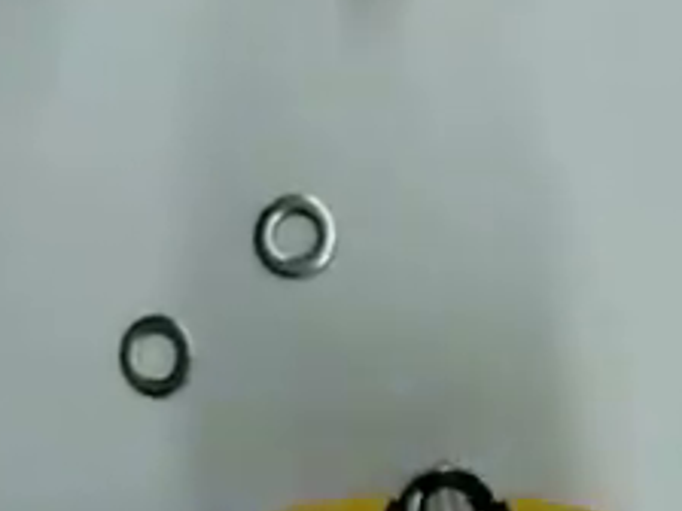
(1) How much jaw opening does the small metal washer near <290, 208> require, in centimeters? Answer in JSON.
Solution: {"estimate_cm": 1.9}
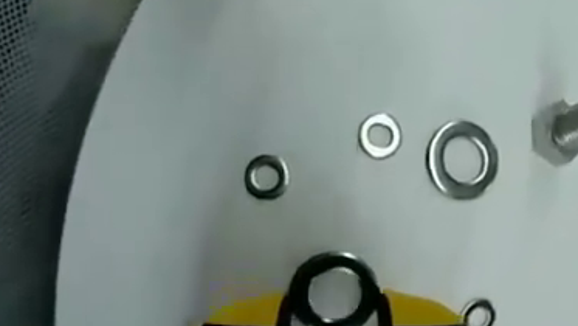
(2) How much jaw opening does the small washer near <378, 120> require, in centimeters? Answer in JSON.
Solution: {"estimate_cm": 1.8}
